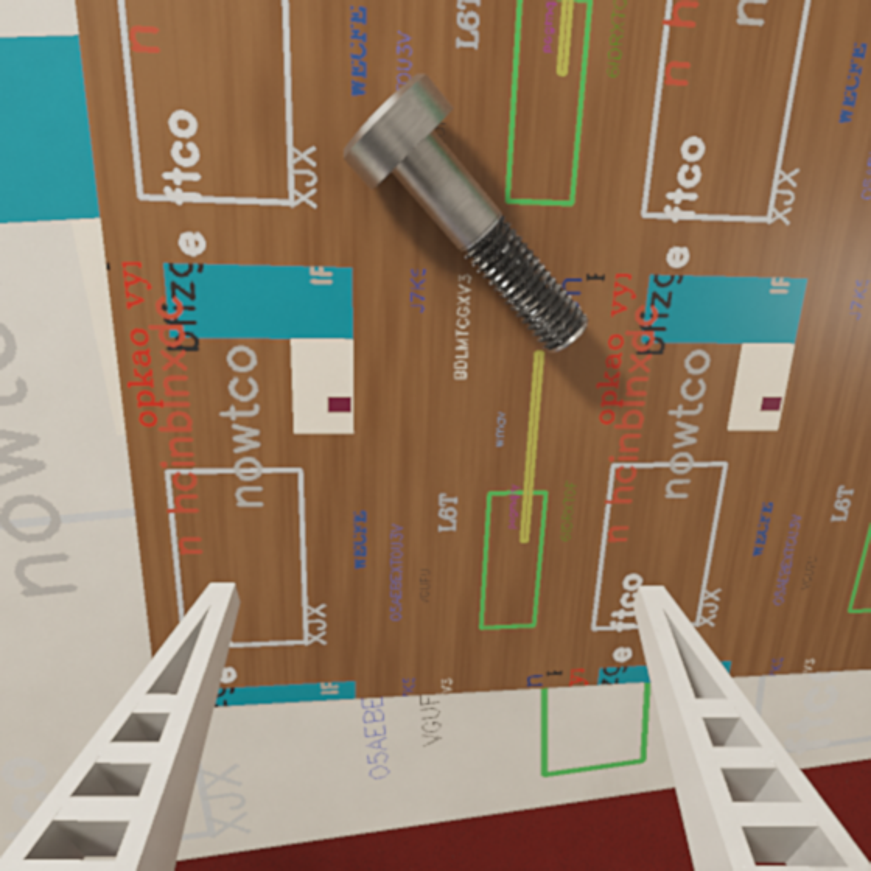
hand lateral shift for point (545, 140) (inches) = 1.5 right
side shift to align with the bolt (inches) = 0.3 right
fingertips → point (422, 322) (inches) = 5.8
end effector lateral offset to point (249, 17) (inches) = 2.5 left
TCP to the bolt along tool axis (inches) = 5.4
